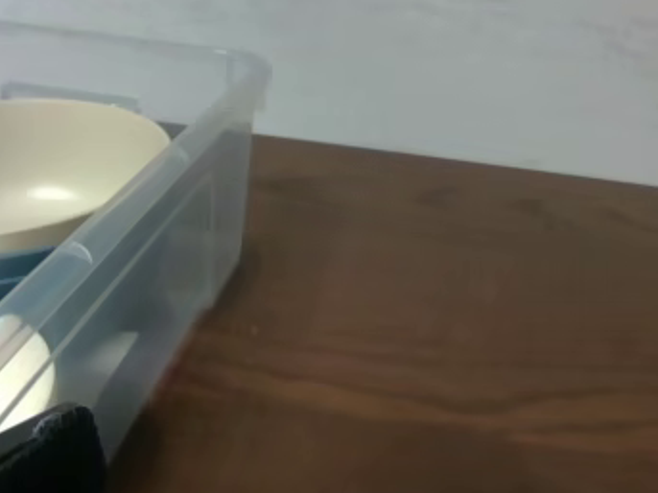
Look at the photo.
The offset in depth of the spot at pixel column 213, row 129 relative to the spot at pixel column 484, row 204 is -23.3 cm.
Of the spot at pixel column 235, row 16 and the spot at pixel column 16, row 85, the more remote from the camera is the spot at pixel column 235, row 16.
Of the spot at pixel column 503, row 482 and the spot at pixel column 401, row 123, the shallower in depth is the spot at pixel column 503, row 482.
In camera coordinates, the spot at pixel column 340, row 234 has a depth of 47.7 cm.
